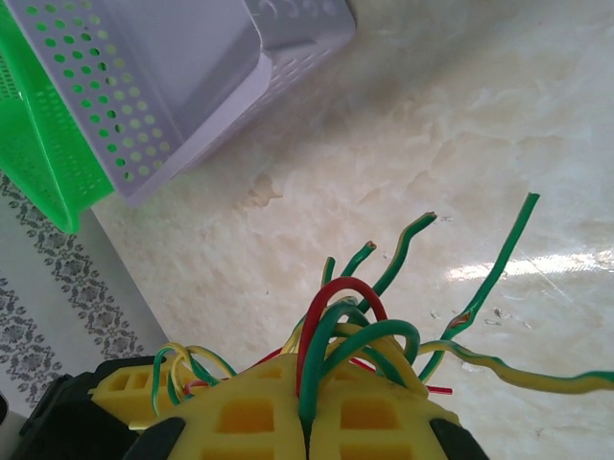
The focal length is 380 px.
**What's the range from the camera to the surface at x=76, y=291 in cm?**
About 72.8 centimeters.

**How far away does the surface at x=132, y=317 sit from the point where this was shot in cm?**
About 78.1 centimeters.

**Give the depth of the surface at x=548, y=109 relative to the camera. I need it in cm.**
About 17.1 centimeters.

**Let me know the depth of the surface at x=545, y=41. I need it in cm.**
About 16.1 centimeters.

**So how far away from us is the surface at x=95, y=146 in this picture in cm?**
About 33.6 centimeters.

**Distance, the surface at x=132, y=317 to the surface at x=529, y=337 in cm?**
About 75.3 centimeters.

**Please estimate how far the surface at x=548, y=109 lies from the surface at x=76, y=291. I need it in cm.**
About 80.8 centimeters.

